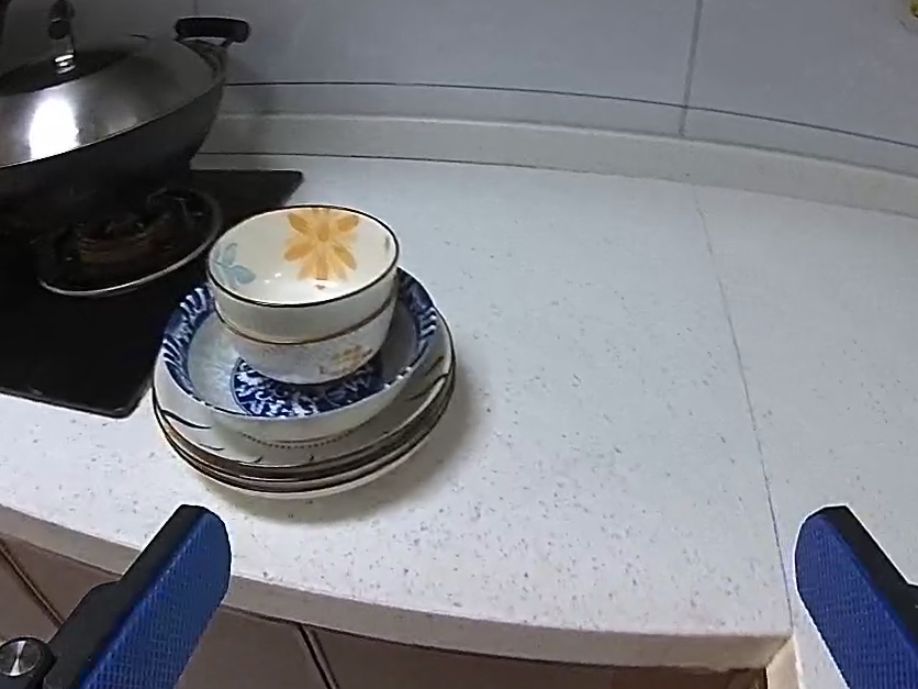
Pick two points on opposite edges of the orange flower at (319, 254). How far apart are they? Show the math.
Actual size ≈ 4.7 cm
Opposite edges: (318, 280), (322, 211)
Apparent size = √((322 − 318)² + (280 − 211)²) = 69 px
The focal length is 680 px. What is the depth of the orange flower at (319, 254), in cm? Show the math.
Depth = focal length × actual size / apparent size = 680 × 4.7 / 69 = 46.3 cm
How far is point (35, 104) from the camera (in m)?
0.44
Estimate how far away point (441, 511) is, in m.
0.38
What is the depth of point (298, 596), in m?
0.34
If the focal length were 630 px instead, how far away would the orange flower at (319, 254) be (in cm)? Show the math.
Depth = focal length × actual size / apparent size = 630 × 4.7 / 69 = 42.9 cm
